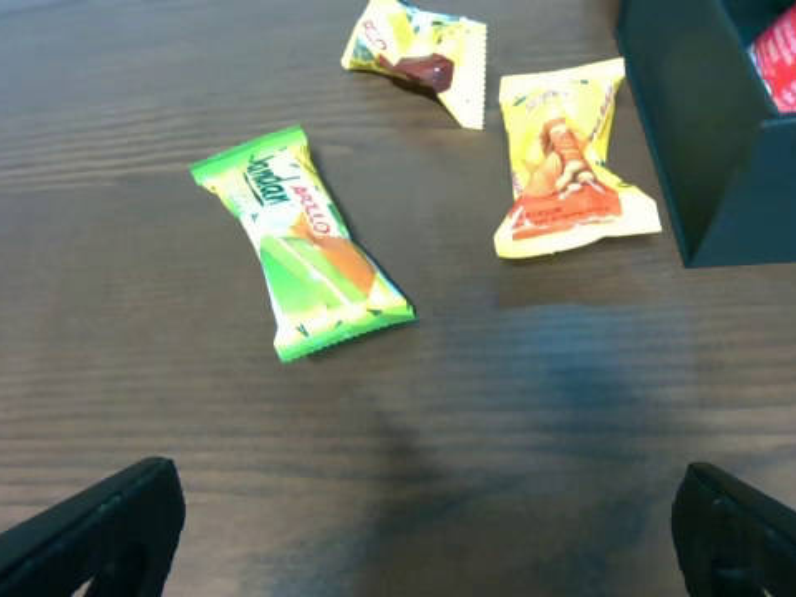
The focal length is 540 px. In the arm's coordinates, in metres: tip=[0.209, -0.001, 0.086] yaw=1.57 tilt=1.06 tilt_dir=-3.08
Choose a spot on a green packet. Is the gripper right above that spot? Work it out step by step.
Green packet: at (337, 299)
Where the gripper would land: (454, 573)
Gap right in the image ≈ -0.041 m
Gap up in the image ≈ 0.094 m
Image right, in the arm's axes = (cos(yaw), sin(yaw)) = (cos(1.57), sin(1.57)) = (0.001, 1.000)
Image up, in the arm's axes = (-sin(yaw), cos(yaw)) = (-1.000, 0.001)
Move = gap right * image right + gap up * image up = -0.041 * (0.001, 1.000) + 0.094 * (-1.000, 0.001) = (-0.094, -0.041) m
Goal = tip + move = (0.209, -0.001) + (-0.094, -0.041) = (0.115, -0.042) m
Distance to move = sqrt((-0.094)^2 + (-0.041)^2) = 0.103 m
Lined up (within 0.02 m)? 0.103 >= 0.02, so no
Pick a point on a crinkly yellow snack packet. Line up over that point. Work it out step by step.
Crinkly yellow snack packet: at (422, 47)
Where the gripper would land: (454, 573)
Gap right in the image ≈ -0.007 m
Gap up in the image ≈ 0.250 m
Image right, in the arm's axes = (cos(yaw), sin(yaw)) = (cos(1.57), sin(1.57)) = (0.001, 1.000)
Image up, in the arm's axes = (-sin(yaw), cos(yaw)) = (-1.000, 0.001)
Move = gap right * image right + gap up * image up = -0.007 * (0.001, 1.000) + 0.250 * (-1.000, 0.001) = (-0.250, -0.007) m
Goal = tip + move = (0.209, -0.001) + (-0.250, -0.007) = (-0.041, -0.008) m
Distance to move = sqrt((-0.250)^2 + (-0.007)^2) = 0.250 m
Lined up to begin with (within 0.02 m)? 0.250 >= 0.02, so no
